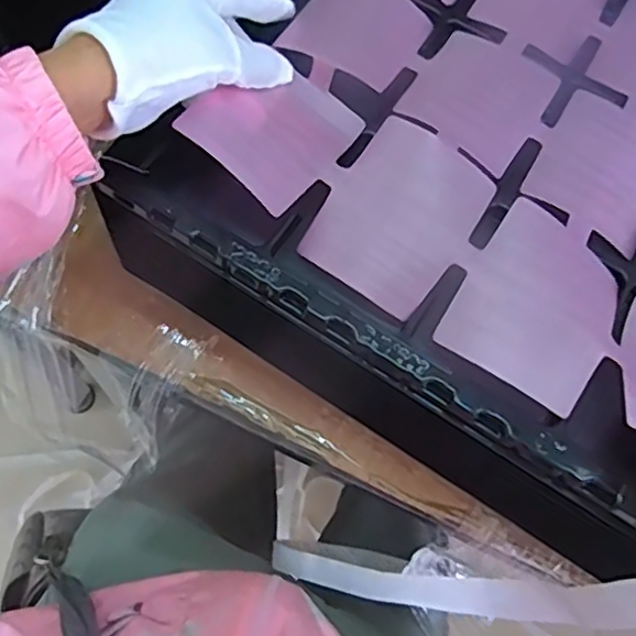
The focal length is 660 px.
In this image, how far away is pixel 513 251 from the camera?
1.096 ft

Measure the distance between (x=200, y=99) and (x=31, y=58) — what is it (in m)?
0.087

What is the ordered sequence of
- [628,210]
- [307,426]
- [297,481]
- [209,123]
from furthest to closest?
[297,481], [307,426], [628,210], [209,123]

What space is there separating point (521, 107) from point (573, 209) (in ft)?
0.236

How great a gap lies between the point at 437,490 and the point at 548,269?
0.489ft

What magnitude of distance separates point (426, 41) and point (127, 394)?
0.961ft

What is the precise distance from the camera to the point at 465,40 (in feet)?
1.317

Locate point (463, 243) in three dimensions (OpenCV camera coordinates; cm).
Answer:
(7.3, -3.8, 33.6)

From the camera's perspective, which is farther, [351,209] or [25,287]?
[25,287]

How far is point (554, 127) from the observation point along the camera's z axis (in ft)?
1.250

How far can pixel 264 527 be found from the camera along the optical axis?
2.249 ft

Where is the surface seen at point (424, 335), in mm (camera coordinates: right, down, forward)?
(52, 8, 328)

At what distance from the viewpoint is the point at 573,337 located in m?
0.321

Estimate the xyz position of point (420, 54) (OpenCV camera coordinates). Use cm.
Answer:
(6.1, -15.6, 38.7)

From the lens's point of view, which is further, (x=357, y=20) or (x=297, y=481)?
(x=297, y=481)

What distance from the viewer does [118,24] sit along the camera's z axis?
282 millimetres

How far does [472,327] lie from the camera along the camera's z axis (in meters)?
0.326

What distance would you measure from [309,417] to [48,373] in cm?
18.0

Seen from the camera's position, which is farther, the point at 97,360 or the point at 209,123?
the point at 97,360

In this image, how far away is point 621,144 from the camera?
38.6cm

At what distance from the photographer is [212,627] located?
402mm

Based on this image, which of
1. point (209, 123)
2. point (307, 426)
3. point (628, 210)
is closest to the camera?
point (209, 123)

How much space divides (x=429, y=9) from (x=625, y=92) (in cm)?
12.9
